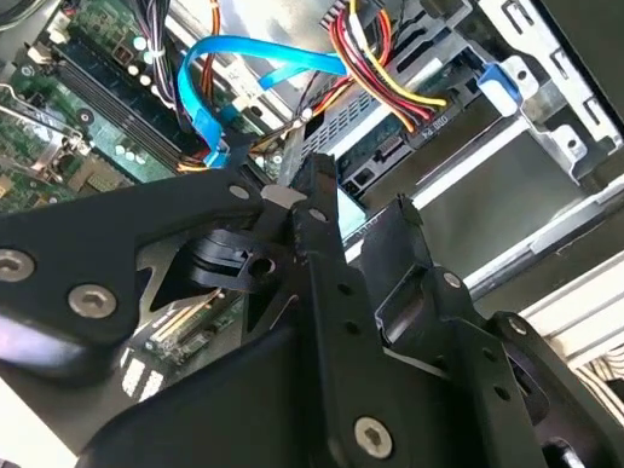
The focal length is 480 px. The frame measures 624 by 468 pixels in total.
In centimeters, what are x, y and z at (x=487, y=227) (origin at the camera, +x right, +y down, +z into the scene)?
(9.5, -0.3, 25.6)

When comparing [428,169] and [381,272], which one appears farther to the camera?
[428,169]

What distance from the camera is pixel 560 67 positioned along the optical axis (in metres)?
0.15

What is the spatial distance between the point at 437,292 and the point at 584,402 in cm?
3.7

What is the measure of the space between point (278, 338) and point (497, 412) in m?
0.04

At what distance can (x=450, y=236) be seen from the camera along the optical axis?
10.98 inches

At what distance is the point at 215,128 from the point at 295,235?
0.07m

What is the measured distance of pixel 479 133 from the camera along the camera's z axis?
0.19 m

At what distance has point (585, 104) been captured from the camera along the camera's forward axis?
0.16 metres

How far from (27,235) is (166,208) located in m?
0.03

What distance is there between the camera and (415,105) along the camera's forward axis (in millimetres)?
177

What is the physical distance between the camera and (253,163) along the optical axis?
0.28 meters

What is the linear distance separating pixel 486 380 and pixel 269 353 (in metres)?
0.04

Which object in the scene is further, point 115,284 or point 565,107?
point 565,107

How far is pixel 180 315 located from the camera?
1.369ft

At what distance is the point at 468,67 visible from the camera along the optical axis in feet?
0.58

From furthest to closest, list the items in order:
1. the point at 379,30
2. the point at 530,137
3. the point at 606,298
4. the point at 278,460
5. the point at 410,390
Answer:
the point at 606,298 → the point at 530,137 → the point at 379,30 → the point at 410,390 → the point at 278,460

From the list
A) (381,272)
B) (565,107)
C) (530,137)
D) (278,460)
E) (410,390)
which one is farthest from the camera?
(530,137)

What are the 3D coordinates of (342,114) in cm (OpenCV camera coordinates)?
(1.5, -5.8, 23.2)

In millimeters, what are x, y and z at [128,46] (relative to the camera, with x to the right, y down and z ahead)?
(-116, -118, 303)

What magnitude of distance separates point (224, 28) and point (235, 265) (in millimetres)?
253

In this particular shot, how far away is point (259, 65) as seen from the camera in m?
0.31
